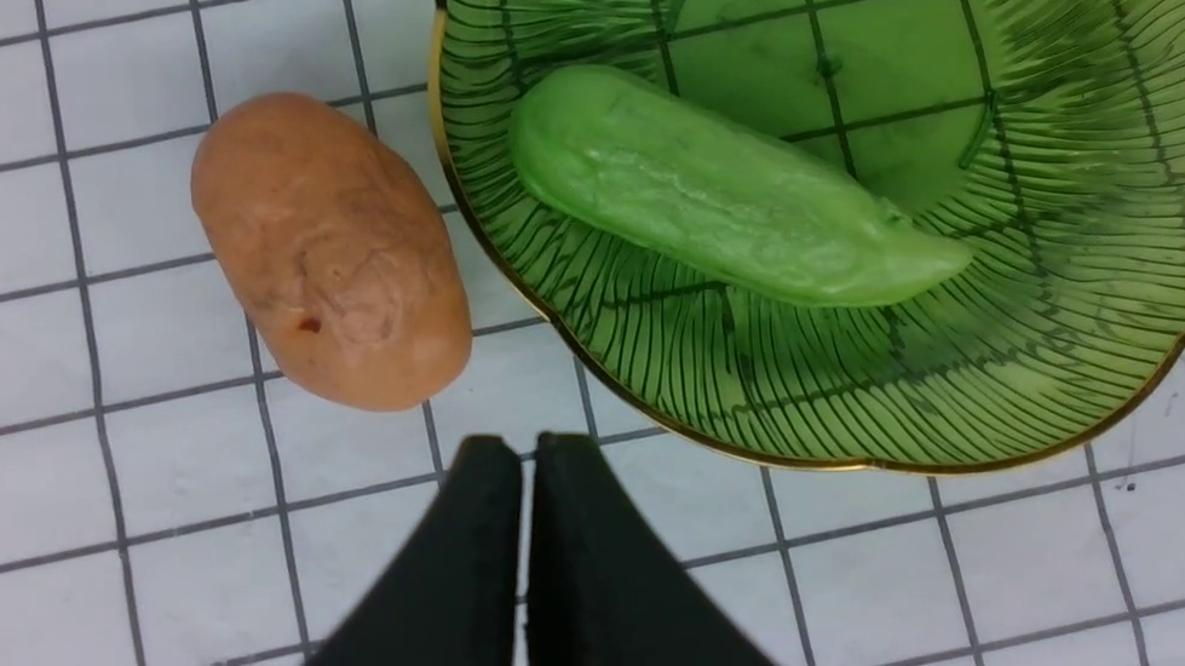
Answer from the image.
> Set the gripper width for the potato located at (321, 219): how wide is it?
Something like 5.7 cm.
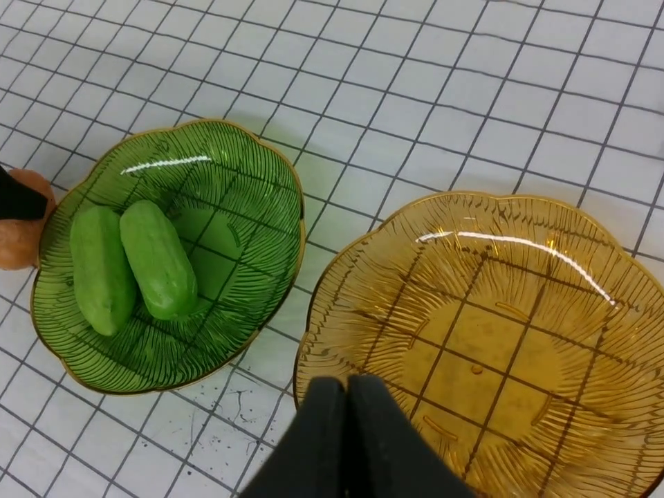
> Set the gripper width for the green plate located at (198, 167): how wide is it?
Something like 24.5 cm.
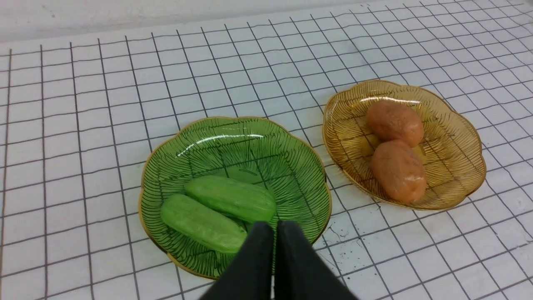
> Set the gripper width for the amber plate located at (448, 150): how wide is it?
Something like 24.5 cm.
